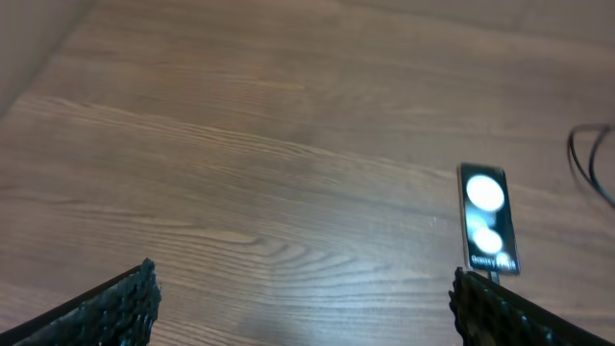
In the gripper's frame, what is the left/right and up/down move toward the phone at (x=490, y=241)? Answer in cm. The gripper should go 26 cm to the right and 21 cm down.
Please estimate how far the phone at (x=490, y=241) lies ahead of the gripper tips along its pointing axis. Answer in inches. 11 in.
